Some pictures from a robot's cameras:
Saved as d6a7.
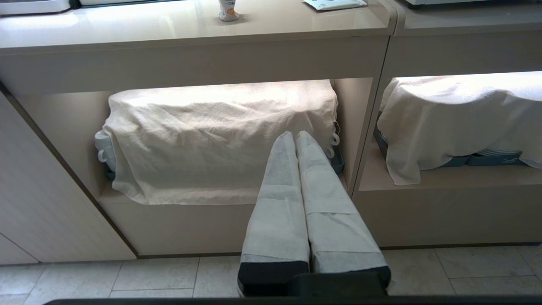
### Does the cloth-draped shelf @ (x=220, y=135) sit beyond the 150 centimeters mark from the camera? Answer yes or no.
no

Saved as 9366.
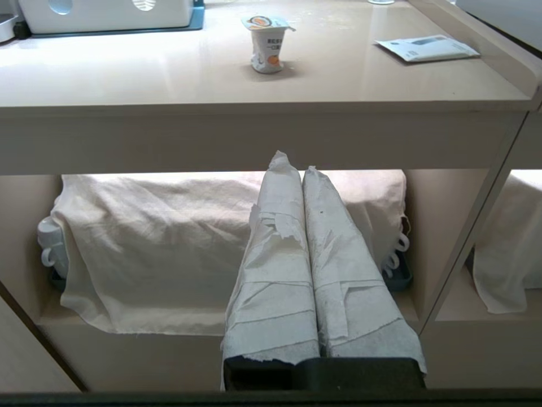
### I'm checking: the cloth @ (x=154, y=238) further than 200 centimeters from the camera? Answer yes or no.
no

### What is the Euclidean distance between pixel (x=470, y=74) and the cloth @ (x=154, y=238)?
61.7 centimeters

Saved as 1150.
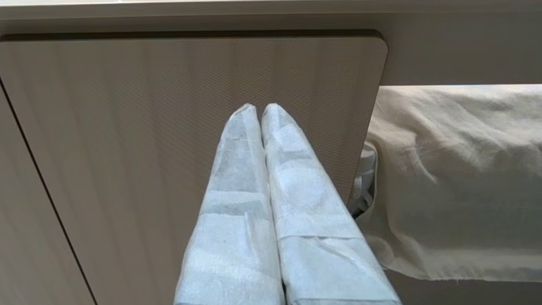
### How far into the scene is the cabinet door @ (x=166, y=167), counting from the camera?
55.3 centimeters

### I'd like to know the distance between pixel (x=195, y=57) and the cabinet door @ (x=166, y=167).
16.8 centimeters

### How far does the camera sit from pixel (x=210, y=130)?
51.7 centimeters

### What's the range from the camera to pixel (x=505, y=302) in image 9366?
78.5 centimeters

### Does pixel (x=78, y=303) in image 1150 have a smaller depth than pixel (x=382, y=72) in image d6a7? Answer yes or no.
no

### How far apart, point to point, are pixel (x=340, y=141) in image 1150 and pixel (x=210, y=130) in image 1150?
15.6 centimeters

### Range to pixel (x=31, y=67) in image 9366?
52.8 centimeters

